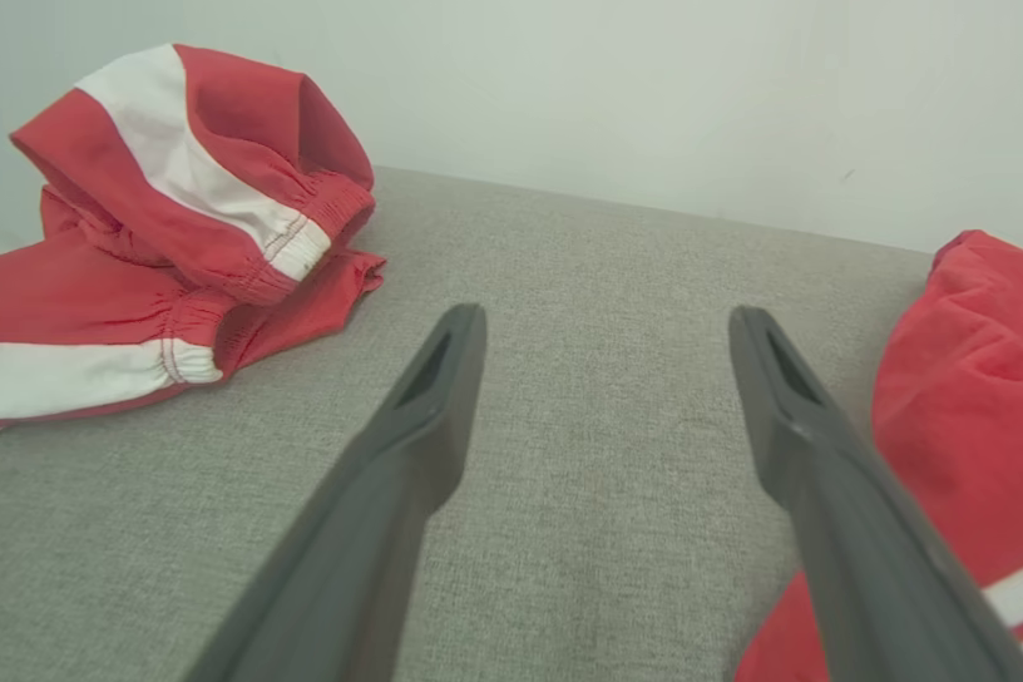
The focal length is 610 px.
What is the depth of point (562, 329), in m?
0.301
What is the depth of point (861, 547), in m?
0.067
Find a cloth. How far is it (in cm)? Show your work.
Position in the image: (191, 271)
Opposite edges: (58, 101), (151, 402)
Size in the image = √((151 − 58)² + (402 − 101)²) = 315 px
Actual size ≈ 11.2 cm
Depth = focal length × actual size ÷ size in the image = 610 × 11.2 ÷ 315 = 21.7 cm
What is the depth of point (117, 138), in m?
0.216
